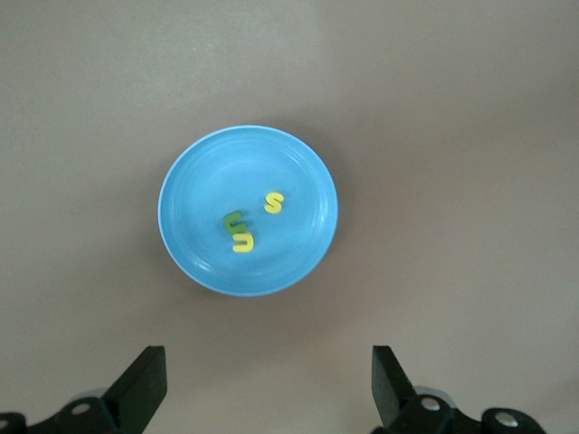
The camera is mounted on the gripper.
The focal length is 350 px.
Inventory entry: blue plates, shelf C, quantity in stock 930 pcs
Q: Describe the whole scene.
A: A round blue plate sits on a plain beige-grey surface, holding two small yellow pieces and one green piece that look like letters or digits. Two black gripper fingers reach in from the bottom corners of the view.
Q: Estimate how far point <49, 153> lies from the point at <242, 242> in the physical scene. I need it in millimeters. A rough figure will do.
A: 223mm
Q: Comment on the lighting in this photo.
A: The lighting is soft and fairly even, with faint shadows and gentle reflections on the surface.
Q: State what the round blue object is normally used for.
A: It is a plate, normally used for holding or serving food.
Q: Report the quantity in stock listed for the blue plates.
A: 930 pcs
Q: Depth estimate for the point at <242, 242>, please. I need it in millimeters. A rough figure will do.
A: 419mm
